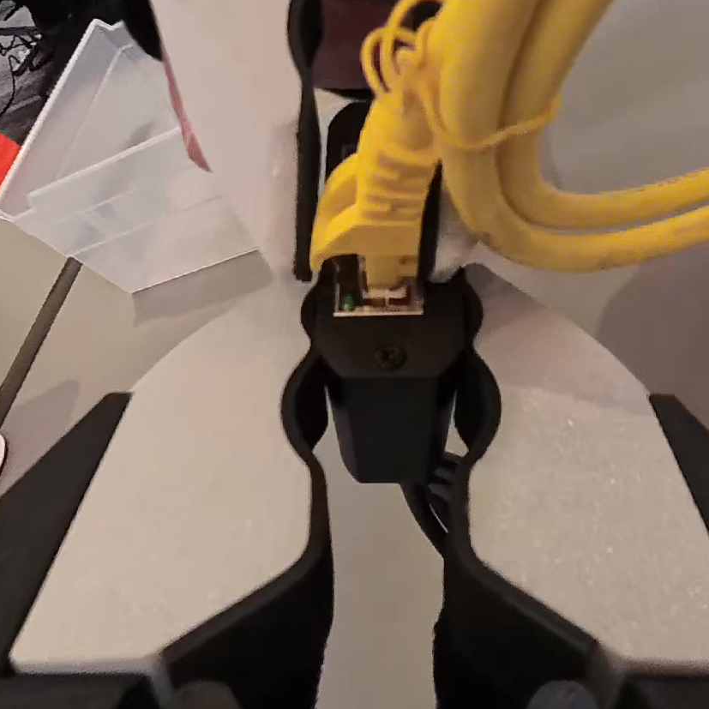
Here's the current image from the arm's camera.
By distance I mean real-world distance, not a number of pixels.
<question>Tell me how far it is between pixel (x=213, y=302) and pixel (x=409, y=44).</question>
<answer>roughly 0.378 m</answer>
<question>Tell me how far it is between pixel (x=636, y=395) and pixel (x=388, y=575).</question>
<answer>roughly 0.202 m</answer>
<question>Tell me how far it is between pixel (x=108, y=97) and pixel (x=28, y=391).</question>
<answer>roughly 0.223 m</answer>
<question>Tell me the distance from the viewpoint to pixel (x=388, y=575).</question>
<answer>About 0.275 m.</answer>
<question>Pick the farther one: pixel (x=108, y=97) or pixel (x=351, y=520).</question>
<answer>Pixel (x=108, y=97) is further away.</answer>
<question>Find the depth of pixel (x=636, y=395).</question>
<answer>Maybe 0.092 m.</answer>
<question>Is pixel (x=409, y=44) less than 0.16 m from the camera?</question>
<answer>Yes</answer>
